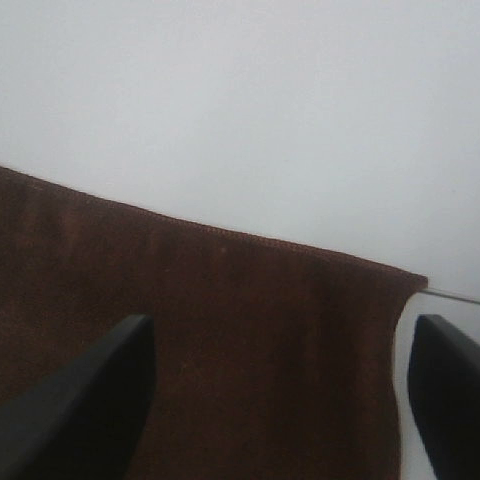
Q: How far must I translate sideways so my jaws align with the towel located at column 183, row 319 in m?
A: left by 0.041 m
